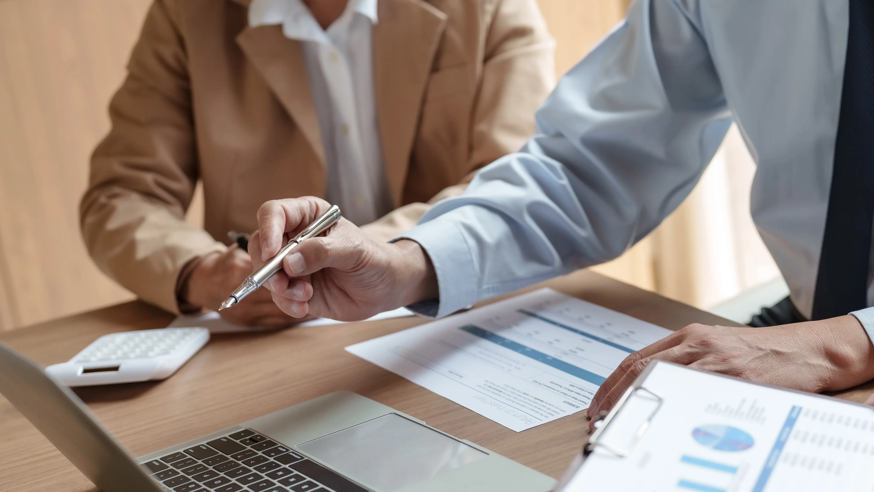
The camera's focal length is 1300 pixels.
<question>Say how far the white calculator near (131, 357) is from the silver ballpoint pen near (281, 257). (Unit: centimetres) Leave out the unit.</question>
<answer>15.7</answer>
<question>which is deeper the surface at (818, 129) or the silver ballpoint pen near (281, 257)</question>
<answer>surface at (818, 129)</answer>
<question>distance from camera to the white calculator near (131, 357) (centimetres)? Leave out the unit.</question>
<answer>100.0</answer>
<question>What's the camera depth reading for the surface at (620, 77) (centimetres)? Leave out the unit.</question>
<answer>115.4</answer>
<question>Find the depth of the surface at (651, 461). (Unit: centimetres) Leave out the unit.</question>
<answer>71.6</answer>
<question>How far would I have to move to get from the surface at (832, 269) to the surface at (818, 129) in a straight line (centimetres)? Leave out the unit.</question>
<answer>12.3</answer>
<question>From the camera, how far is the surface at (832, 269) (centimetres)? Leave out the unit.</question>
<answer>106.8</answer>
